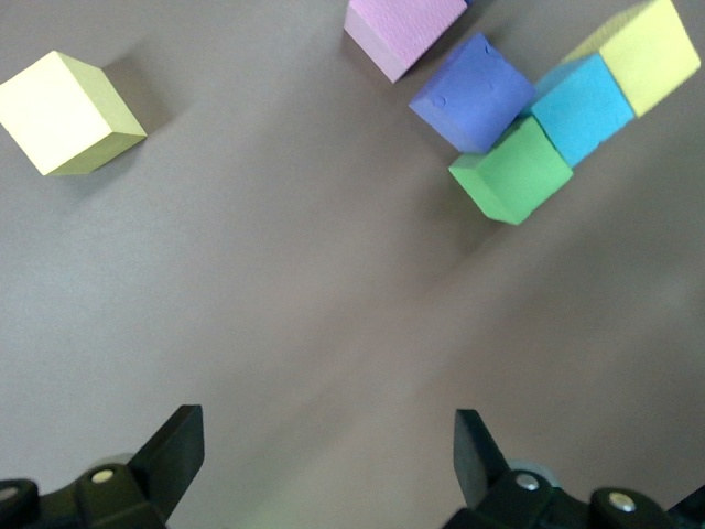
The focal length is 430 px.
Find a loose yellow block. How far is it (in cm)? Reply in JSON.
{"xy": [66, 110], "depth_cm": 28.8}
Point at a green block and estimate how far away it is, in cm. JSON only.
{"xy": [512, 172], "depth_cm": 32.9}
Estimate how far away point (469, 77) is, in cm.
30.9
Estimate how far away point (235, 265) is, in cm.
39.1
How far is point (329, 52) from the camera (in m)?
0.35
